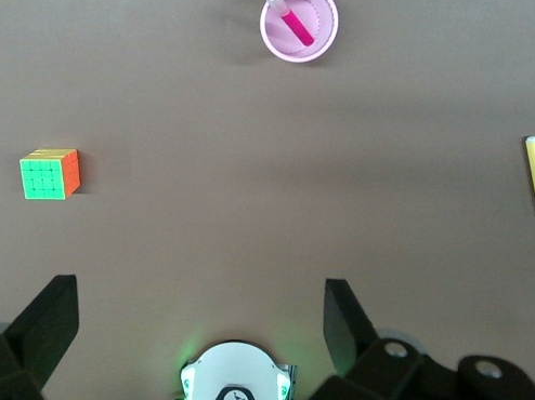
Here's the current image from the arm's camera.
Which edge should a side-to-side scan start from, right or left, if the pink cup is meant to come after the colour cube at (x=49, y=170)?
left
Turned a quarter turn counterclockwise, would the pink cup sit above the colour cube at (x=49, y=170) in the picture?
yes
